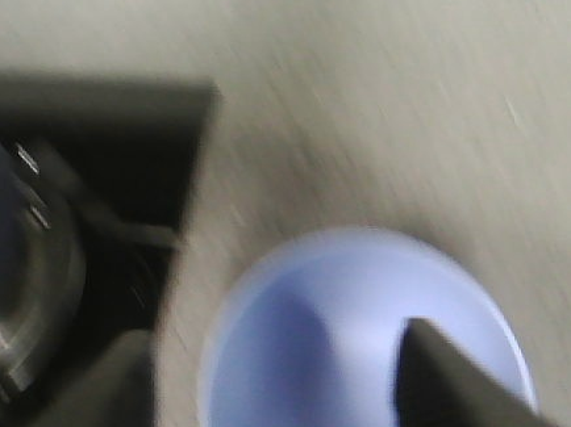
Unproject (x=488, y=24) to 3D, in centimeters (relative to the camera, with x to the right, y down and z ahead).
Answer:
(14.0, -13.1, 44.5)

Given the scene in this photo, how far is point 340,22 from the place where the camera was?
0.471 metres

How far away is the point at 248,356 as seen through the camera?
13.58 inches

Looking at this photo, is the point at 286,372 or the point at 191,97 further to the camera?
the point at 191,97

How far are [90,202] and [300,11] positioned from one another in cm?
21.0

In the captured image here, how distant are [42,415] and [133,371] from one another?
26 millimetres

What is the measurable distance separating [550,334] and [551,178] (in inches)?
3.78

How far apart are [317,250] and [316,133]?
13.3cm

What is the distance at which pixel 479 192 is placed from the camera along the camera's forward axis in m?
0.397

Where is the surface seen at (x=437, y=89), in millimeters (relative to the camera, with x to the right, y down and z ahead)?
(102, -83, 433)

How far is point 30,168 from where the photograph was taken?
0.395 m

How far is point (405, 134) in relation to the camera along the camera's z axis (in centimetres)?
42.4

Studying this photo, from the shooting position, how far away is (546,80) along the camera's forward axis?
1.377ft

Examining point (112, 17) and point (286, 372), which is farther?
point (112, 17)

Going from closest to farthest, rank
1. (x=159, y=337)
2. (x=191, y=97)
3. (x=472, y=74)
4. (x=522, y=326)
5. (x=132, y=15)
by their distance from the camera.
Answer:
(x=522, y=326)
(x=159, y=337)
(x=472, y=74)
(x=191, y=97)
(x=132, y=15)

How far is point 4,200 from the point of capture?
0.357 meters

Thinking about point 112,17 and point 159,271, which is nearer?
point 159,271

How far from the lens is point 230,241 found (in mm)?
416

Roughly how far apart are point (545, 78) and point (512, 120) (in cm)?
3.8

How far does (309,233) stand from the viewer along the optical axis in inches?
16.02

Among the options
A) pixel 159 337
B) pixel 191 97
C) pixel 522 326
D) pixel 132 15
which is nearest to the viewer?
pixel 522 326

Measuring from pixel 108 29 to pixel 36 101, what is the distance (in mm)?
82

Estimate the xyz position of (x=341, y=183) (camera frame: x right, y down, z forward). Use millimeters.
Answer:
(36, -20, 418)
